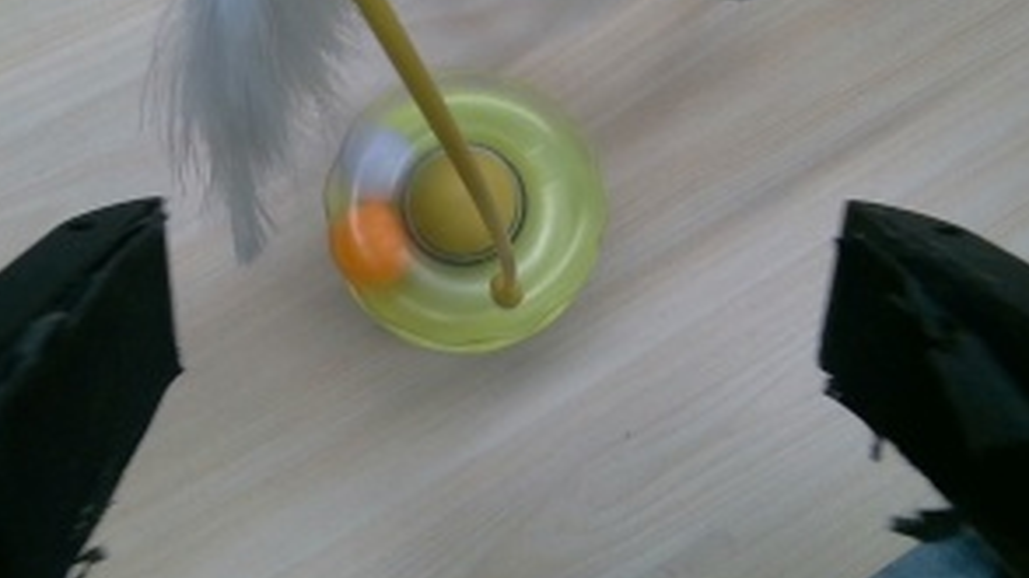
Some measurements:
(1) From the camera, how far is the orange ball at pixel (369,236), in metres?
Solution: 0.231 metres
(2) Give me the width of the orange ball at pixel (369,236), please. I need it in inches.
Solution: 0.9 inches
